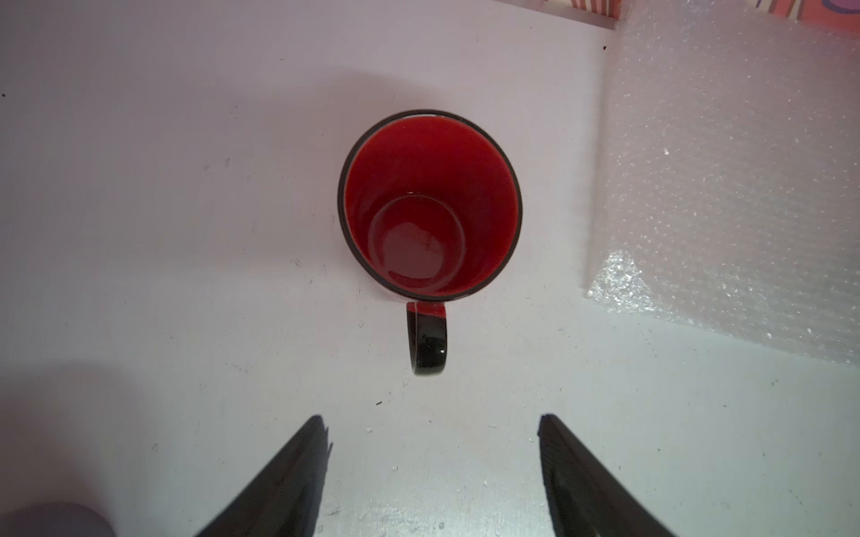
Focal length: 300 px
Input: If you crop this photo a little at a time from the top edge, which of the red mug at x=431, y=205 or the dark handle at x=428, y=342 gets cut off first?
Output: The red mug.
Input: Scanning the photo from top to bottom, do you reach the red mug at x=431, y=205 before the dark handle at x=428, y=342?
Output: Yes.
